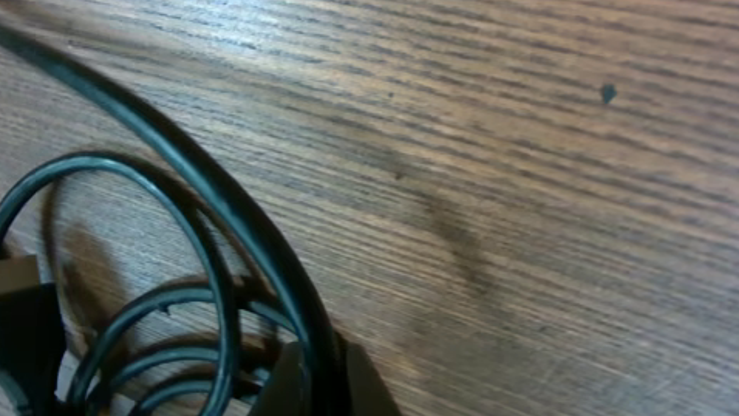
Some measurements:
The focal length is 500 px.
I need to know if the spot at pixel (x=588, y=6) is closer than 170 millimeters to the camera. Yes or no?
Yes
Next: the spot at pixel (x=662, y=337) or the spot at pixel (x=27, y=373), which is closer to the camera?
The spot at pixel (x=662, y=337)
If I'm looking through this camera, how far away is the coil at (x=133, y=356)?
Approx. 147 millimeters
